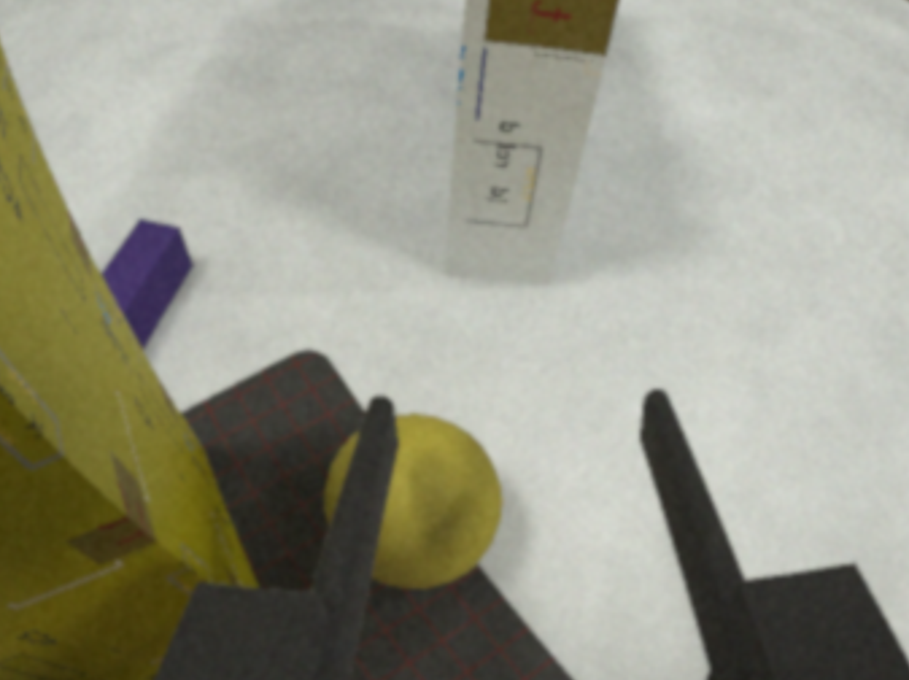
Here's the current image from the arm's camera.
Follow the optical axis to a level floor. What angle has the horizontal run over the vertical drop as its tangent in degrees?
around 35°
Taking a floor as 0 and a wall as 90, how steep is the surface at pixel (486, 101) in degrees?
around 90°
